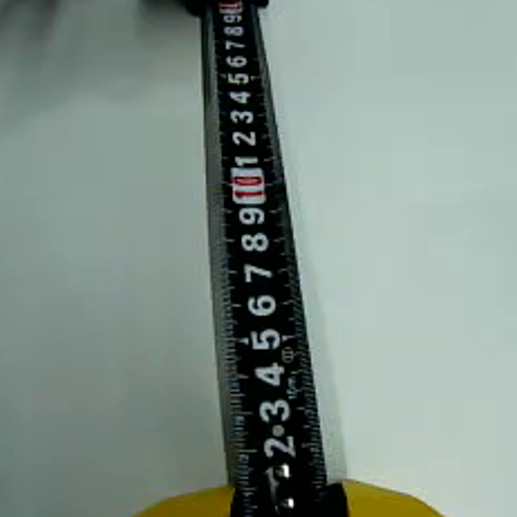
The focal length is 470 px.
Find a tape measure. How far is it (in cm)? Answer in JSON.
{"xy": [262, 341], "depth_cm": 12.1}
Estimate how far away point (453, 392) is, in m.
0.13
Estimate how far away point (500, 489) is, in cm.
11.8
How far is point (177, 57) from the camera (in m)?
0.19
